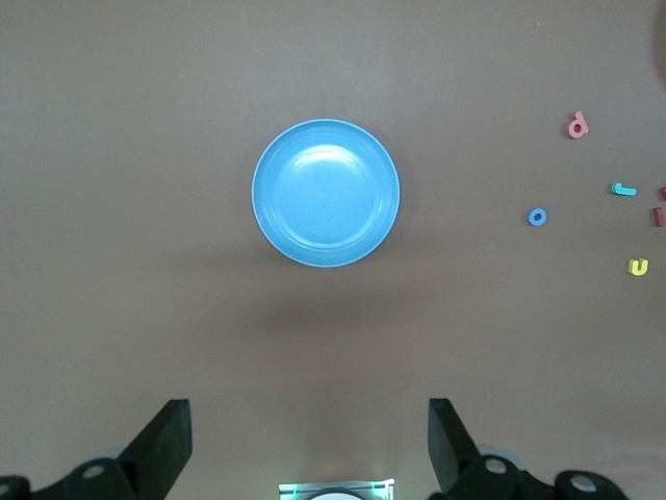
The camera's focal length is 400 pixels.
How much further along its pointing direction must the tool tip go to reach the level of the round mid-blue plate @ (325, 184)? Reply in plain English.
Looking down the gripper's axis, the fingertips are behind the round mid-blue plate @ (325, 184) by 15.8 in.
